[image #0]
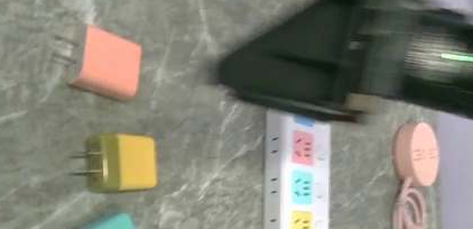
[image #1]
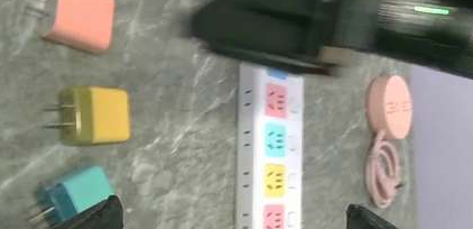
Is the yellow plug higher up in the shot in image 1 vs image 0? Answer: yes
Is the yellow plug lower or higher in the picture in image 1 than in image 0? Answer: higher
